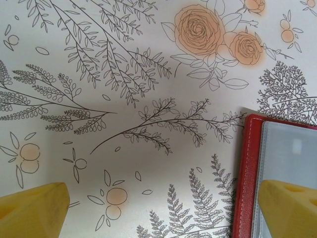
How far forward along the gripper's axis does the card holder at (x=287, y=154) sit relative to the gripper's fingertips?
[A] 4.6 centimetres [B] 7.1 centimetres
A
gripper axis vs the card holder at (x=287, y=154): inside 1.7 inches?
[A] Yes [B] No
B
